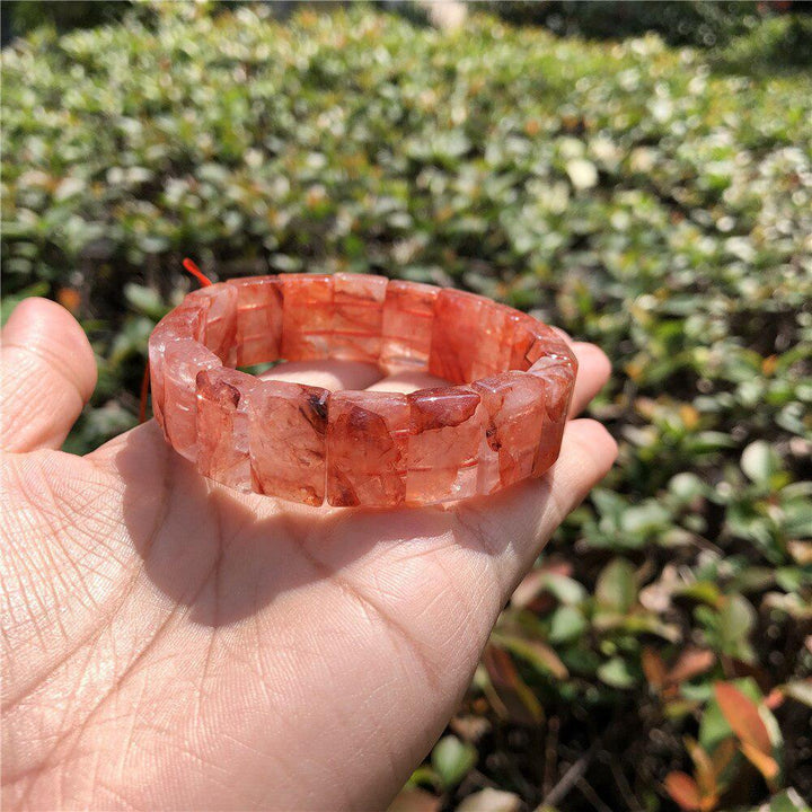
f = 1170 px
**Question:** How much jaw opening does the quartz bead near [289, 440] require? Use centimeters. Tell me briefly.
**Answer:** roughly 1.2 centimetres

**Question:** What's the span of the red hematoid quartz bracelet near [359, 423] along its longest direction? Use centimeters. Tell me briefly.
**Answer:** Roughly 6.6 centimetres.

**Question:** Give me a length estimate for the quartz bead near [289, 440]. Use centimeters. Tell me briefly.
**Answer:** Maybe 1.8 centimetres.

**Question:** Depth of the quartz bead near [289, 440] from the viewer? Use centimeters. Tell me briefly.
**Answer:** Looks like 17.9 centimetres.

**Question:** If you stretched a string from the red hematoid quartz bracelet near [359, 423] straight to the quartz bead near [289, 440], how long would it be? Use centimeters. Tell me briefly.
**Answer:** Just about 1.1 centimetres.

